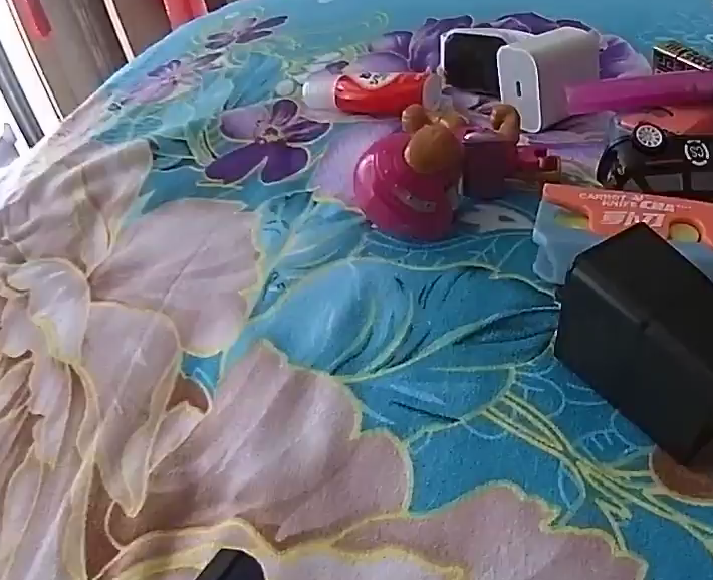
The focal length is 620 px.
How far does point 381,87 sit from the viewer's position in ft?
0.99

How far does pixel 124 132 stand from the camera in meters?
0.36

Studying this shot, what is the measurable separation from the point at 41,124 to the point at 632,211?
1.63 metres

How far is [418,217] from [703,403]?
12.1cm

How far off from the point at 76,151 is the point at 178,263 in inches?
6.13

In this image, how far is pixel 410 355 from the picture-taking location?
0.19m

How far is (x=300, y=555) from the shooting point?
0.511ft

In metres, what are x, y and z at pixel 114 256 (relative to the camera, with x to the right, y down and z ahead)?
(-0.116, -0.018, 0.279)

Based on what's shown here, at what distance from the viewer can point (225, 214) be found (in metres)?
0.28

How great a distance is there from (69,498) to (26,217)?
0.19 m

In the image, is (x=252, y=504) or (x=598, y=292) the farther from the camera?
(x=252, y=504)

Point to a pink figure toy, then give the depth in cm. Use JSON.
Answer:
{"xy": [416, 172], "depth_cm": 21.3}

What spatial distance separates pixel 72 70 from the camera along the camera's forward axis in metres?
1.39

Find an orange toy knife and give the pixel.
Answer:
[648,212]

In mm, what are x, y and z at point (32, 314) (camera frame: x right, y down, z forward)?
(-156, 6, 265)

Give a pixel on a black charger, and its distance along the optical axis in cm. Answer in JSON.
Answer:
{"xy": [657, 339], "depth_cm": 13.2}

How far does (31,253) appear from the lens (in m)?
0.30

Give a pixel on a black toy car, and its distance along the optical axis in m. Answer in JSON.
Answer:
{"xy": [673, 159], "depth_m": 0.198}

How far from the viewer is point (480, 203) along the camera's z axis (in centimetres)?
24.1

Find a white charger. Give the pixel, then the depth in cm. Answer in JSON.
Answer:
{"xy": [545, 71], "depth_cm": 25.8}

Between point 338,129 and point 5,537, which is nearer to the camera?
point 5,537

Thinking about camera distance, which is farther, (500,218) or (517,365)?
(500,218)
